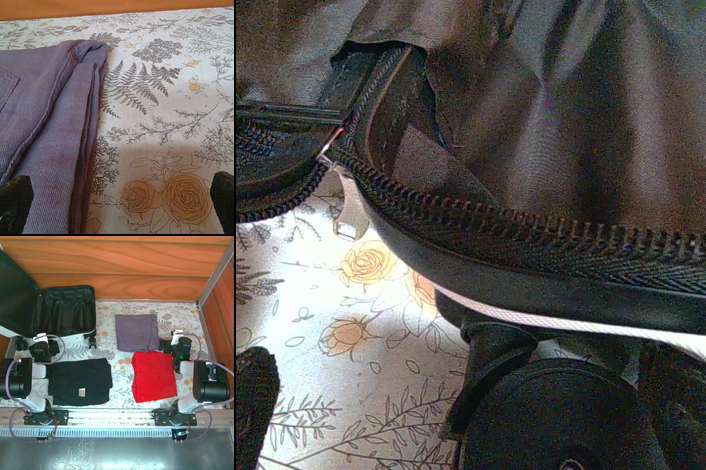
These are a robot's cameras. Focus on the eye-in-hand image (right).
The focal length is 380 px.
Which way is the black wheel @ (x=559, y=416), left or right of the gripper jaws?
Right

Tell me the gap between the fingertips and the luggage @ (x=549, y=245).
4.1 cm

